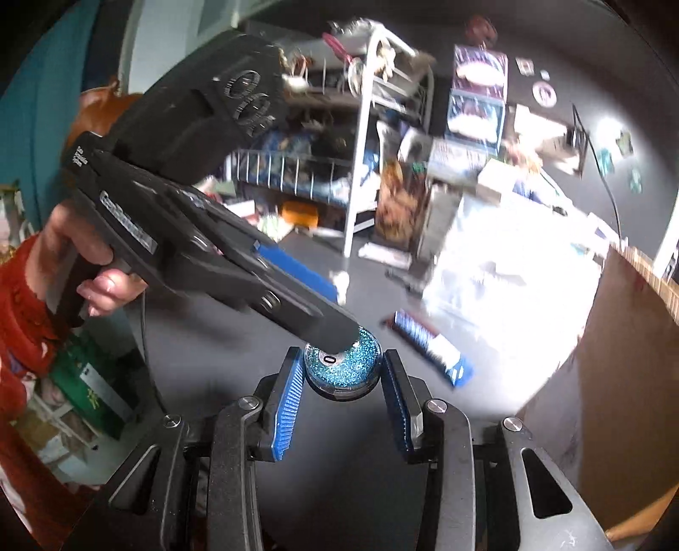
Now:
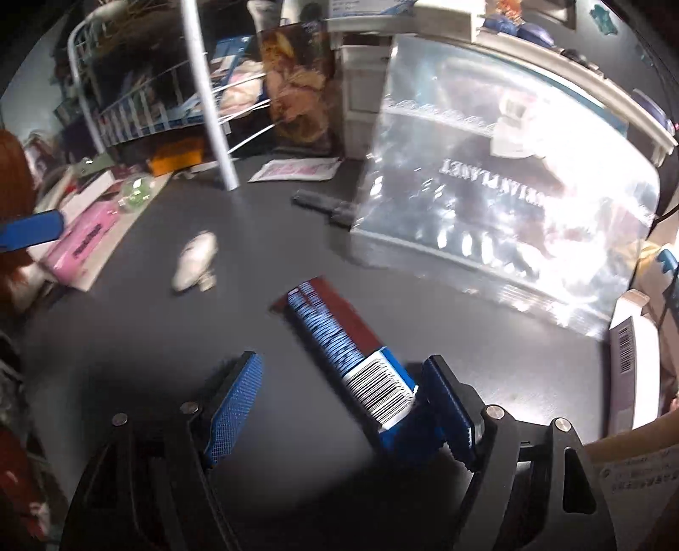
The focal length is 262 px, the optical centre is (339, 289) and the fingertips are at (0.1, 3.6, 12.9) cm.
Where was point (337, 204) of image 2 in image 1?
[412, 282]
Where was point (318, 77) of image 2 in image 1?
[413, 201]
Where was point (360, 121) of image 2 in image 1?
[431, 237]
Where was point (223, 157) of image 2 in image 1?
[349, 234]
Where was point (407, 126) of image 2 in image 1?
[457, 249]
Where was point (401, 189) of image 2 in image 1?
[449, 281]
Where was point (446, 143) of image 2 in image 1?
[474, 262]
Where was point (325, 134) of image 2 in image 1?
[407, 239]
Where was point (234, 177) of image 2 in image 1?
[350, 248]
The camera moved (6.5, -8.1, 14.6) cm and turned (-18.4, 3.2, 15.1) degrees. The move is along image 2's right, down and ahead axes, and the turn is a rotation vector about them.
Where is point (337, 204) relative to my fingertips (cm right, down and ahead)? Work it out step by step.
Same point in image 1: (412, 282)
Lens distortion: too large to triangulate
Estimated depth ≈ 19.6 cm
Right of the camera ≈ -0.1 cm
Down from the camera ≈ -6.6 cm
From the fingertips = (right, down, depth) − fingertips = (-0.1, -6.6, 19.6) − (0.1, 3.6, 12.9) = (-0.2, -10.2, 6.7) cm
Would closing now pinch that exact spot? no
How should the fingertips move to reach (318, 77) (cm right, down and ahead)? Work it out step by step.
Same point in image 1: (413, 201)
Lens distortion: too large to triangulate
Estimated depth ≈ 19.4 cm
Right of the camera ≈ -2.1 cm
Down from the camera ≈ -20.8 cm
From the fingertips = (right, down, depth) − fingertips = (-2.1, -20.8, 19.4) − (0.1, 3.6, 12.9) = (-2.2, -24.4, 6.5) cm
Would closing now pinch that exact spot? no
